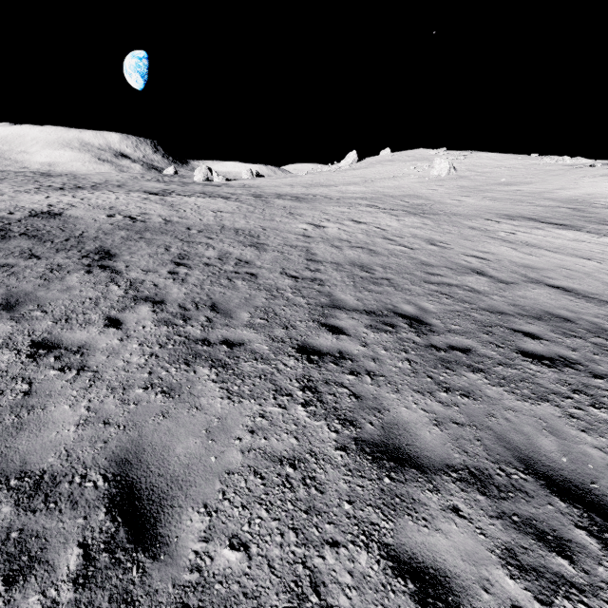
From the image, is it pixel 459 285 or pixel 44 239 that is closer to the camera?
pixel 459 285

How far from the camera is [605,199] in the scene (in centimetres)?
2595

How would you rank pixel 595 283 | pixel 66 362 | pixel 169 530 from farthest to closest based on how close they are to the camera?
pixel 595 283, pixel 66 362, pixel 169 530

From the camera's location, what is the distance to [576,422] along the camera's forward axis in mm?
3969

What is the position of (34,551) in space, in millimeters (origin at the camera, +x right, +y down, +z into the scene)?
(-1973, 1813, 2227)

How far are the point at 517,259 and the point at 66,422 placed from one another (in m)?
14.9

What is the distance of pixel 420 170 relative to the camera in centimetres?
4541

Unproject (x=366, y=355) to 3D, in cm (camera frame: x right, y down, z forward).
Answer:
(105, 87, 514)

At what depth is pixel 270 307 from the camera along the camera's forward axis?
6758 mm

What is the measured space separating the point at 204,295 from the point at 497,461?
6125 millimetres

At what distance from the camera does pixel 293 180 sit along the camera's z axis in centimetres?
5353

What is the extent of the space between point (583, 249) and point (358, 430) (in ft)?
56.8

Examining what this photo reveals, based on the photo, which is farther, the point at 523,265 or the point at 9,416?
the point at 523,265

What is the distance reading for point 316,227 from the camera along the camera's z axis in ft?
54.9

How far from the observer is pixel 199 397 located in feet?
12.7

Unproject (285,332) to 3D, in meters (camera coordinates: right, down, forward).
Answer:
(-0.35, 0.53, 5.72)

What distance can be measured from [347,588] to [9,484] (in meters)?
2.97

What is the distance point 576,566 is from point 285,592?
2289mm

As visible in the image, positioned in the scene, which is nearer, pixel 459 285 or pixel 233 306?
pixel 233 306

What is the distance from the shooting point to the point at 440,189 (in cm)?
3481

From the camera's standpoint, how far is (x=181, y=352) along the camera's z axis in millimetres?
4809

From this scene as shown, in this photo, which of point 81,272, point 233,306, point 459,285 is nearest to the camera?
point 233,306

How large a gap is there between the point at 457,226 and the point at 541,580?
19.1m
